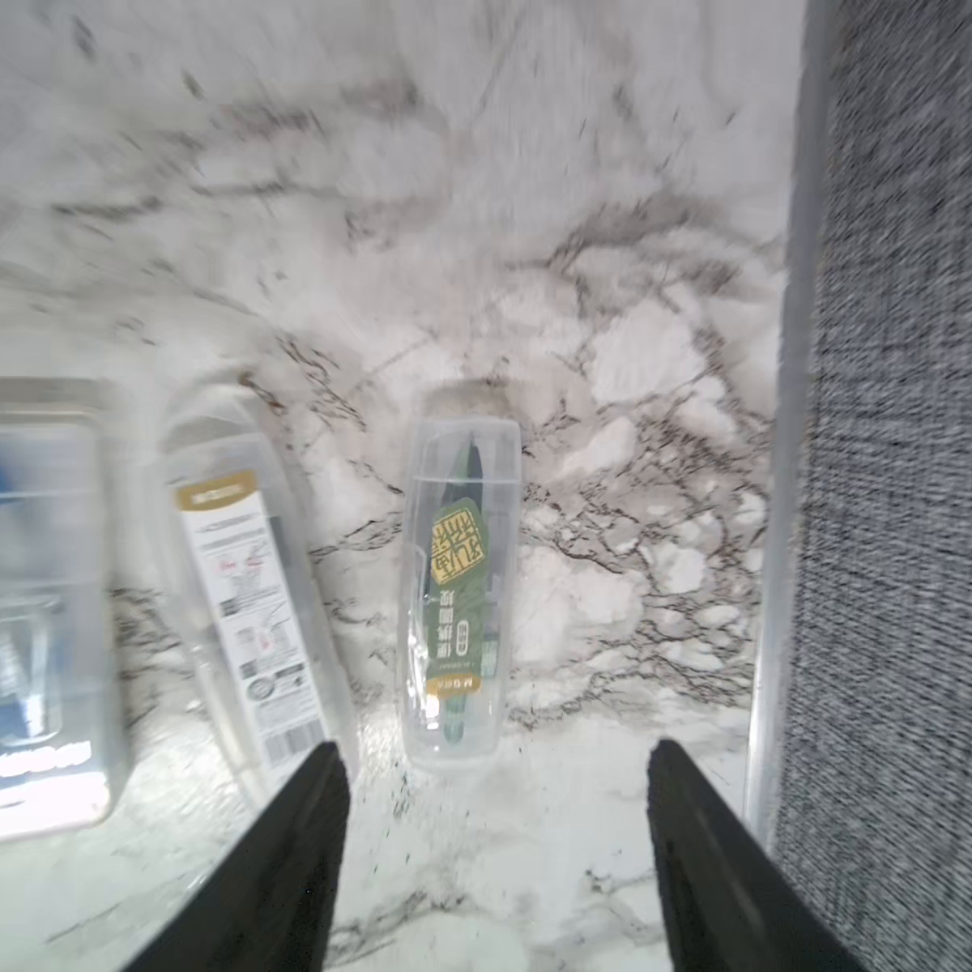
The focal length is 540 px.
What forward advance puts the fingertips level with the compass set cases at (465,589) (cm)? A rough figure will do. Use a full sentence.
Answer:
Depth-wise, along the approach, the compass set cases at (465,589) lies in front of the fingers by 11 centimetres.
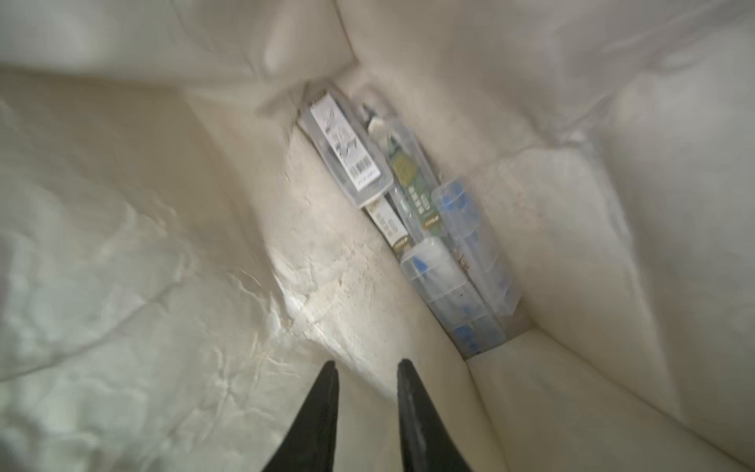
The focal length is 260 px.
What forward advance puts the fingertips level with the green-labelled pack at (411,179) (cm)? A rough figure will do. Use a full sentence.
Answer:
Depth-wise, along the approach, the green-labelled pack at (411,179) lies in front of the fingers by 19 centimetres.
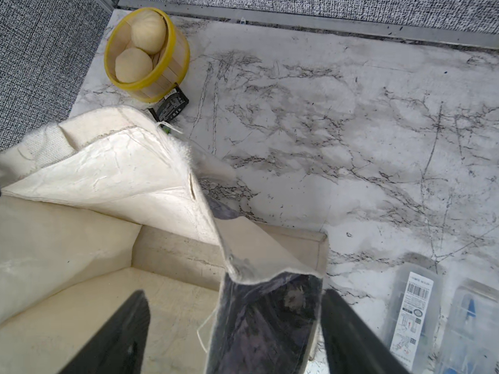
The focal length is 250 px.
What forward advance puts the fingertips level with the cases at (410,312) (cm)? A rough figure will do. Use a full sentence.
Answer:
Depth-wise, along the approach, the cases at (410,312) lies in front of the fingers by 14 centimetres.
